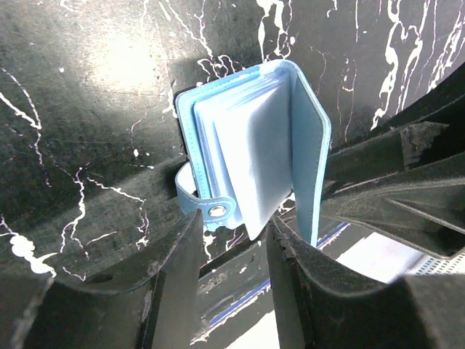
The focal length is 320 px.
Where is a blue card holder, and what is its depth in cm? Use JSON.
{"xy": [254, 120], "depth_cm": 17.9}
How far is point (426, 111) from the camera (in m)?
0.17
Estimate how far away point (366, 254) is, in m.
0.47
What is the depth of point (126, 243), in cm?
18.9
